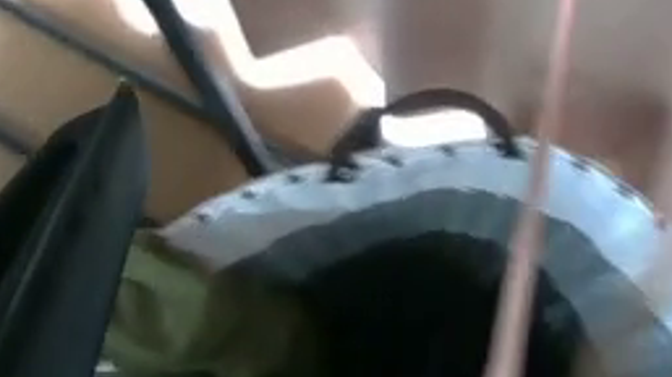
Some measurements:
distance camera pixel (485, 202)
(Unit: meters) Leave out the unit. 0.825
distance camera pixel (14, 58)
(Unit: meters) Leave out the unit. 1.217
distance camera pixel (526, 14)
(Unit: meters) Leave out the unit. 0.713
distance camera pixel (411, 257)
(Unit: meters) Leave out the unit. 0.931
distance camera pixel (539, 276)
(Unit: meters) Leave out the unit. 0.913
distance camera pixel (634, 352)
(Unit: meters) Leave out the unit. 0.822
